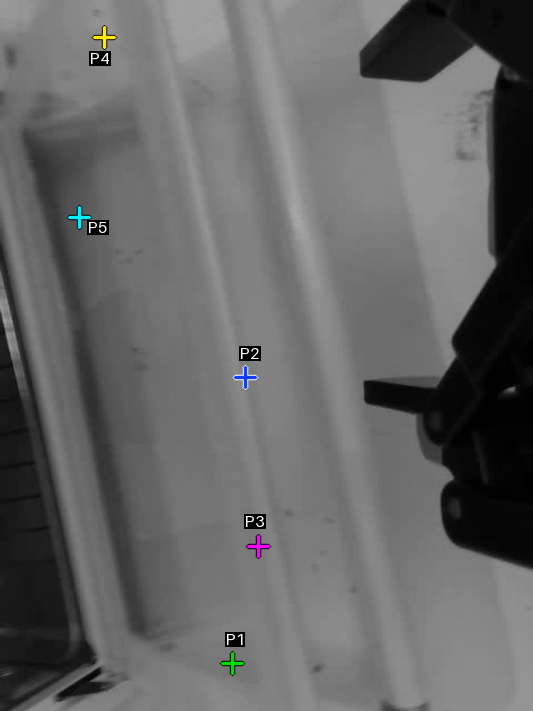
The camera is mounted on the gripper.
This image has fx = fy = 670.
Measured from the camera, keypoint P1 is 405 millimeters away.
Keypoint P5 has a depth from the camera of 485 millimeters.
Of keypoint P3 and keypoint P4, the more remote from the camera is keypoint P4.
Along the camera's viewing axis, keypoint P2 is 253 millimeters out.
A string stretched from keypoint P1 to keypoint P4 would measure 398 millimeters.
